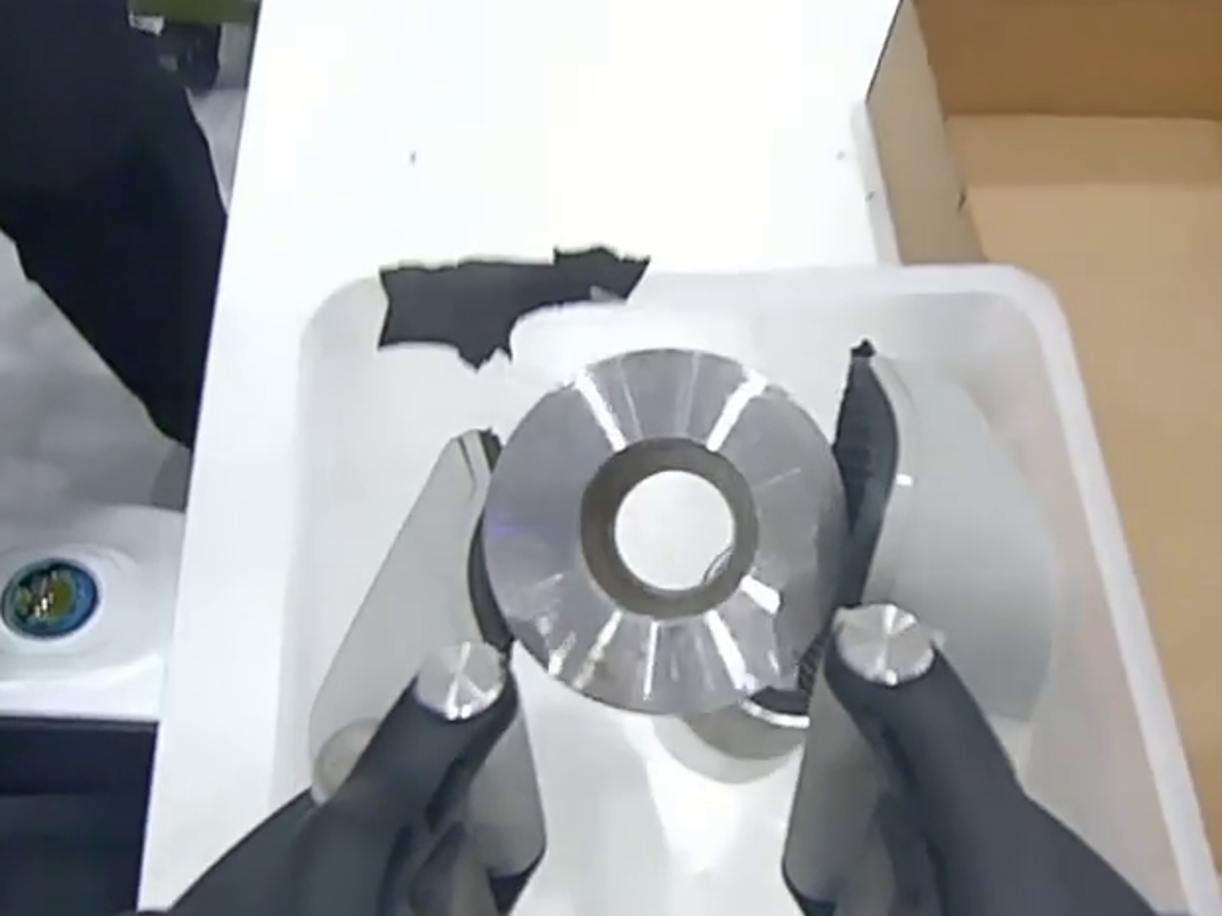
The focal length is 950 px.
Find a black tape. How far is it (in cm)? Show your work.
Position in the image: (502, 301)
Endpoints: (384, 320), (624, 300)
Apparent size = √((624 - 384)² + (320 - 300)²) = 241 px
Real size ≈ 6.2 cm
Distance = focal length · real size / apparent size = 950 · 6.2 / 241 = 24.4 cm
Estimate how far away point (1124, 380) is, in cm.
35.6
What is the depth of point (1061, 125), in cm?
41.2
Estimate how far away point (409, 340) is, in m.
0.251
